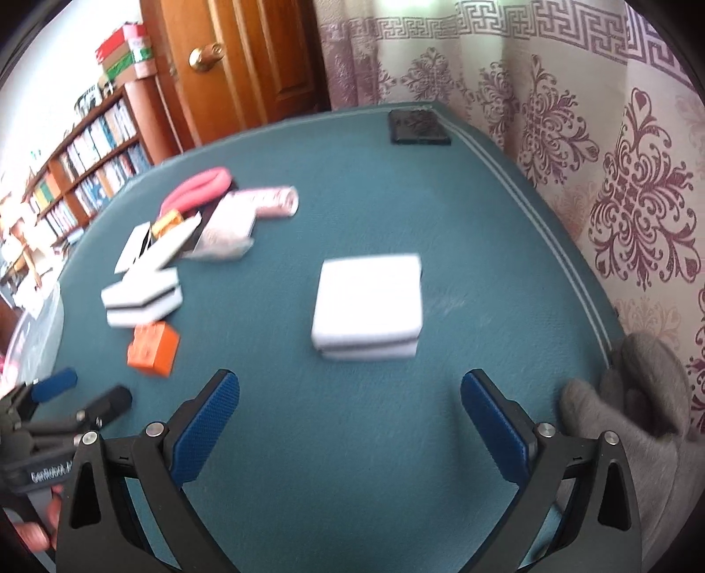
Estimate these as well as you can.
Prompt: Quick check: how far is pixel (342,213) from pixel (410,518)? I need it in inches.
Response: 8.4in

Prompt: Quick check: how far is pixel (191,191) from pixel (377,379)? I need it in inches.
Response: 9.8in

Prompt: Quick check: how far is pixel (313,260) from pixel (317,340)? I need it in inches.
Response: 3.1in

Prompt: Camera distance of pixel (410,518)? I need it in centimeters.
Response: 8.7cm

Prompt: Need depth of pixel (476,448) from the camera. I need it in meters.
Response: 0.101m

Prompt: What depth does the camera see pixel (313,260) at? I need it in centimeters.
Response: 18.9cm

